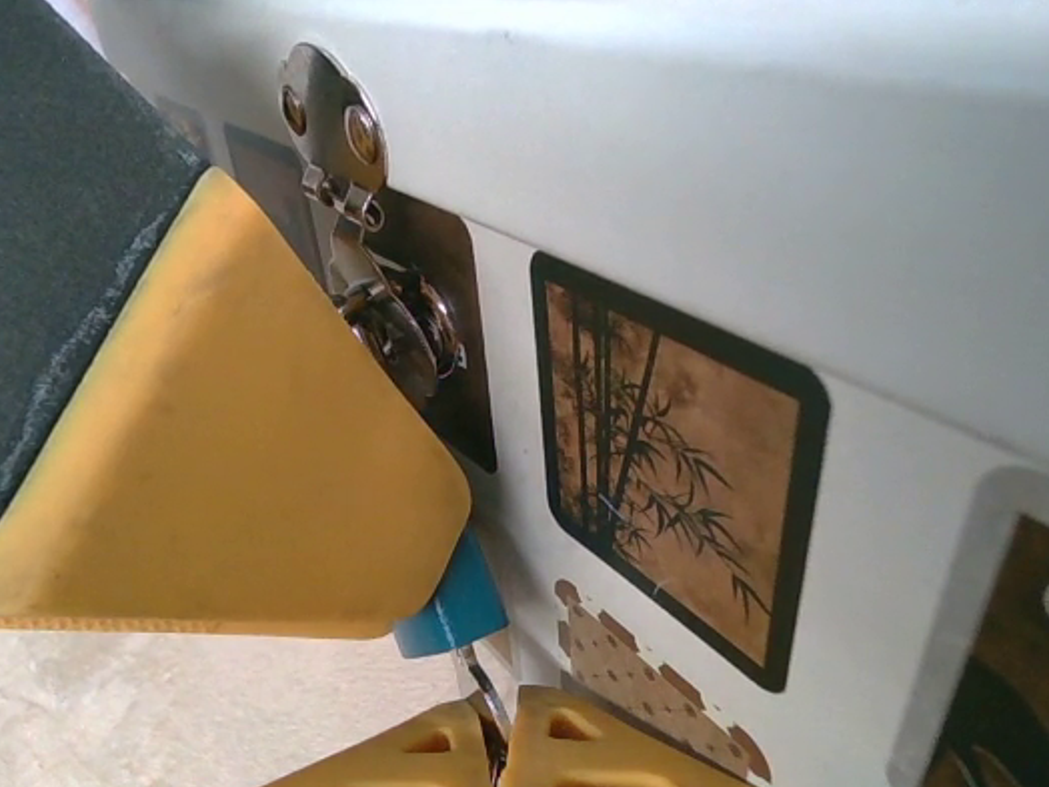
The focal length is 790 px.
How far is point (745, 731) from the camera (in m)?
0.07
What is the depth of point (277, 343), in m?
0.06
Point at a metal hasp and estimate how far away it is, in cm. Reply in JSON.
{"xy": [395, 315], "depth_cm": 7.9}
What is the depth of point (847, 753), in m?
0.05
